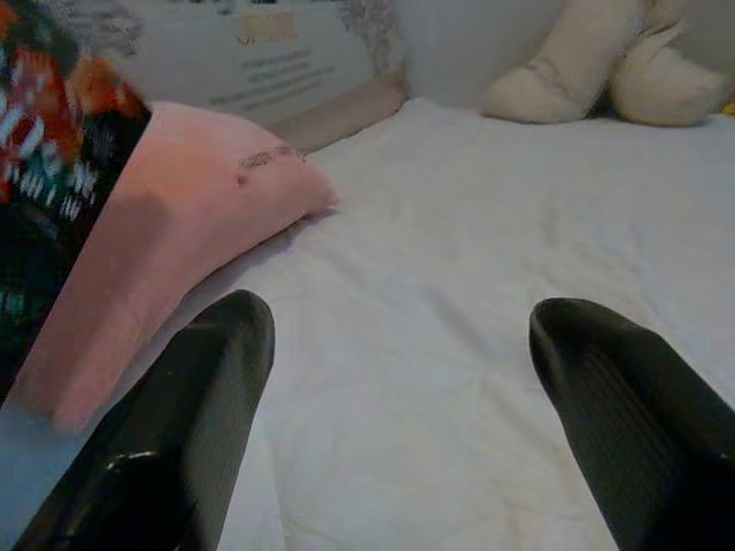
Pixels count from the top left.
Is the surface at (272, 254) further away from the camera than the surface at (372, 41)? nope
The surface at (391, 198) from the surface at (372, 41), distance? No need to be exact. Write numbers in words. seventy centimetres
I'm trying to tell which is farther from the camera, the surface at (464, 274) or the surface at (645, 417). the surface at (464, 274)
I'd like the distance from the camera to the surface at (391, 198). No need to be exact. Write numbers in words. sixty-one centimetres
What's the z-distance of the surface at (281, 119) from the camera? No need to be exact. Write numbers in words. eighty-three centimetres
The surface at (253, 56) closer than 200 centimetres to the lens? yep
